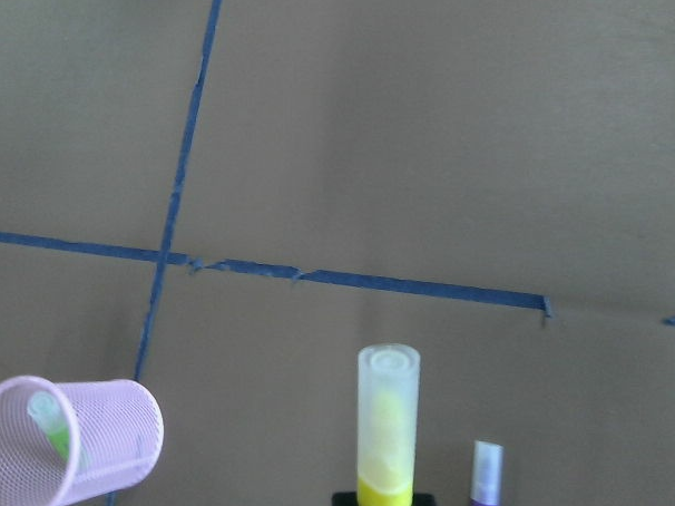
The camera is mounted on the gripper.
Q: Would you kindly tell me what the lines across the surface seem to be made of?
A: They seem to be made of strips of adhesive tape.
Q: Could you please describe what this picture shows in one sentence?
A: A plain grey-brown surface marked with strips of blue tape is seen from above, with a pale mesh cup on its side holding a green-and-white item, a yellow marker-like object with a translucent end upright in the gripper at the bottom edge, and a small white-and-purple object nearby.
Q: Figure out whether the holder at (69, 444) or the surface at (285, 185) is nearer the camera.
A: the holder at (69, 444)
Q: distance camera the yellow pen at (387, 426)
A: 5.8 in
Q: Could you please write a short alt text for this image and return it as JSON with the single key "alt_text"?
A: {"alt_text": "Overhead view of a taped work surface with a tipped mesh cup and marker-like objects"}
Q: If you stretched a string from the holder at (69, 444) straight to the surface at (514, 367), how long would it be?
A: 11.3 in
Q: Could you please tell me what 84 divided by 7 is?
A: 84 divided by 7 is 12.
